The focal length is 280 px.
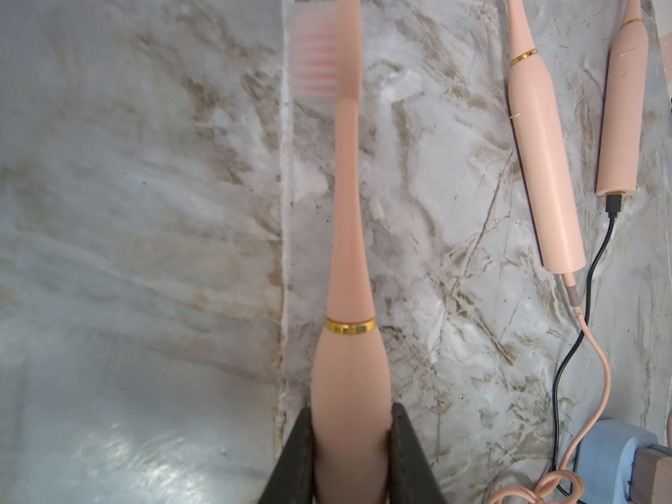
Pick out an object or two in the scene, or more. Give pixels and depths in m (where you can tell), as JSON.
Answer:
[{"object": "gold ring", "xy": [350, 327]}, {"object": "black lead", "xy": [590, 282], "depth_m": 0.240}, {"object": "pink lead", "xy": [596, 349], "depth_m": 0.216}]

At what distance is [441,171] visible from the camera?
161mm

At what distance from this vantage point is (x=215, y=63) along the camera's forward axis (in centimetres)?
10.9

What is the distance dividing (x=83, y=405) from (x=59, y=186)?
6.6 centimetres

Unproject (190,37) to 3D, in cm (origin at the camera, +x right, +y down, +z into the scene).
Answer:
(-5.2, -7.2, 10.5)

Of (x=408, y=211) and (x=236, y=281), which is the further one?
(x=408, y=211)

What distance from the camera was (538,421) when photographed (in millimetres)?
213

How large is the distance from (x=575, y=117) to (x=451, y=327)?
19.9 centimetres

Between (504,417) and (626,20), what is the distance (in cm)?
32.7

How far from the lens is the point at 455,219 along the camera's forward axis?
16.7 cm

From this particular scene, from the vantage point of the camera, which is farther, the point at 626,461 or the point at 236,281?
the point at 626,461

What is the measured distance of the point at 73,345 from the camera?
92 mm

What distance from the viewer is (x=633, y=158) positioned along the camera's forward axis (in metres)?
0.229

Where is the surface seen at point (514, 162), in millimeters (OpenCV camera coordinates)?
(122, -57, 191)

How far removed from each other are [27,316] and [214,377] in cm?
5.8

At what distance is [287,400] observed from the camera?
4.81 inches

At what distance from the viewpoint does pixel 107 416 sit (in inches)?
3.75

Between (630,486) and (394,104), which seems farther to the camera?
(630,486)
